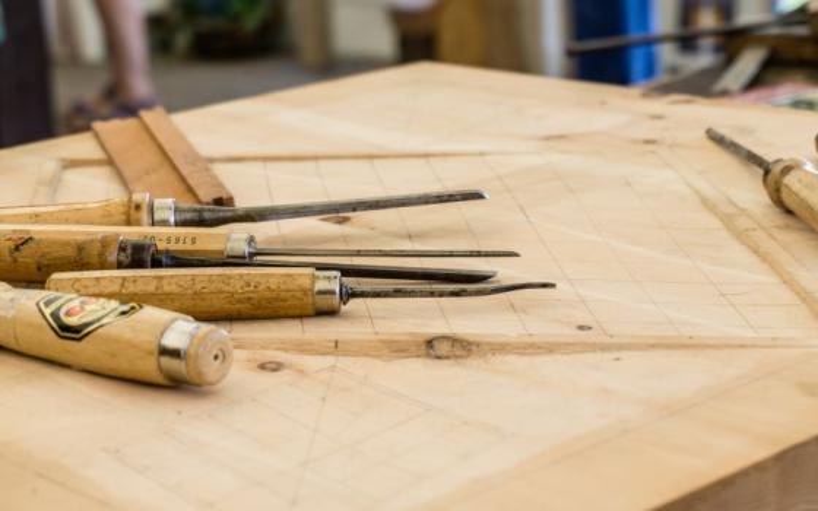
[request] what depth is the chisel blade located at (338, 267) at
[reply] 0.932 m
[request] Checking: how far is the colorful logo sticker from my camera right now?
[reply] 0.845 m
[request] How far would I have to move to get from the chisel blade located at (338, 267) to the metal ferrule located at (177, 349) in a straight line?
[reply] 0.139 m
